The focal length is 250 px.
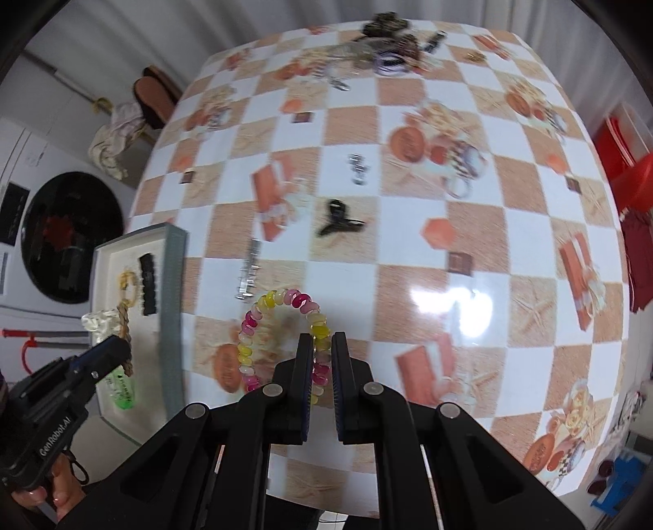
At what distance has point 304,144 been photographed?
0.853 feet

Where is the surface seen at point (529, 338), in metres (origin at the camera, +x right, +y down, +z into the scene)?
(0.193, 0.055, 0.166)

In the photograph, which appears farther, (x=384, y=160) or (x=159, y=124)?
(x=159, y=124)

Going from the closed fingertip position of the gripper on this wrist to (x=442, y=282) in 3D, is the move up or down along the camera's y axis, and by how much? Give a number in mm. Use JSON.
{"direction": "up", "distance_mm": 33}

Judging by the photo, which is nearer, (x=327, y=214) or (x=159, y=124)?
(x=327, y=214)

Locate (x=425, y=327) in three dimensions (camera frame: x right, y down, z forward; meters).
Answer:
(0.089, 0.041, 0.196)

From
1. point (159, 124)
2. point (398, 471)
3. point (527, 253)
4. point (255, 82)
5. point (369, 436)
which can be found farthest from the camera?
point (159, 124)

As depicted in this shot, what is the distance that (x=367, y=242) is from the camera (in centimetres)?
22.2

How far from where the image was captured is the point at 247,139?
0.286 m

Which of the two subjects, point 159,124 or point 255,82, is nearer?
point 255,82

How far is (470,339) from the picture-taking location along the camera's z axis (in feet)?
0.603

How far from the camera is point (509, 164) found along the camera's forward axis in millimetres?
194

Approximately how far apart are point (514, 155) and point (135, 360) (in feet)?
1.785

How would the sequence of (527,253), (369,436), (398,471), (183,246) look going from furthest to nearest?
(183,246) > (527,253) > (369,436) > (398,471)

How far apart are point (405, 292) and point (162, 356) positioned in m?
0.254

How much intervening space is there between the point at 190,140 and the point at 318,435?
1.435ft

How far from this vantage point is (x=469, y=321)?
0.612 ft

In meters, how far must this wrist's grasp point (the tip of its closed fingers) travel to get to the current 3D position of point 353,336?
0.088

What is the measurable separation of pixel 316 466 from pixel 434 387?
0.447 feet

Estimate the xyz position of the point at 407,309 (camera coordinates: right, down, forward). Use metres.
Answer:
(0.074, 0.027, 0.203)

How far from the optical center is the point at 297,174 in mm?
254

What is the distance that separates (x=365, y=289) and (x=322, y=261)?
47 mm

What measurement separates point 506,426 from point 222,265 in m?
0.336

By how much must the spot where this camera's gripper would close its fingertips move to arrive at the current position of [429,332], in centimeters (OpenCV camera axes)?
(9.1, 0.9, 6.6)

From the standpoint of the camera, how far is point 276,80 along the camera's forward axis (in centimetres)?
30.1

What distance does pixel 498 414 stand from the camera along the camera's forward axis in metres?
0.161

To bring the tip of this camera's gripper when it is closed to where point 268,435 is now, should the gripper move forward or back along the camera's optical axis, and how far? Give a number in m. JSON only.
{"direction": "back", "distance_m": 0.067}
